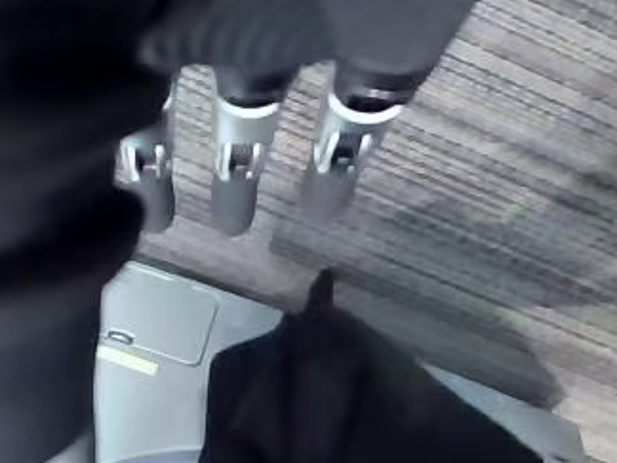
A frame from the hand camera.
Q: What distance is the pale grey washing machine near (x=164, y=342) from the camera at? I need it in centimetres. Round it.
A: 47 cm.
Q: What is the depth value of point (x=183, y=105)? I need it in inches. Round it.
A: That's 18 in.
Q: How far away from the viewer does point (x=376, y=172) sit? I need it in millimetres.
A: About 492 mm.
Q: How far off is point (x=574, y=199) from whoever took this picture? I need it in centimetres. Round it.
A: About 50 cm.
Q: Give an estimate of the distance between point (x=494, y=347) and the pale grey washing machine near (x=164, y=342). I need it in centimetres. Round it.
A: Roughly 33 cm.
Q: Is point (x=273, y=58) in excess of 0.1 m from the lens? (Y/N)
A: N
